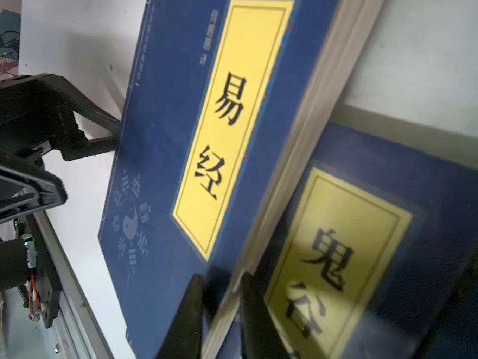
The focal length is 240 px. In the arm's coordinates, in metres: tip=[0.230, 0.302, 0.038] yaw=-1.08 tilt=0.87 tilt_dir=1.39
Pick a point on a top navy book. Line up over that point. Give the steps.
Top navy book: pixel (214, 125)
Where the gripper would land: (218, 285)
Offset right in the picture ≈ -0.003 m
Offset up in the picture ≈ 0.060 m
Picture right, in the arm's axes = (cos(yaw), sin(yaw)) = (cos(-1.08), sin(-1.08)) = (0.471, -0.882)
Picture up, in the arm's axes = (-sin(yaw), cos(yaw)) = (0.882, 0.471)
Move = offset right × picture right + offset up × picture up = -0.003 × (0.471, -0.882) + 0.060 × (0.882, 0.471) = (0.052, 0.031) m
Goal = tip + move = (0.230, 0.302) + (0.052, 0.031) = (0.282, 0.333) m
Distance to move = √(0.052² + 0.031²) = 0.061 m
Lined up before the move (within 0.02 m)? 0.061 ≥ 0.02, so no
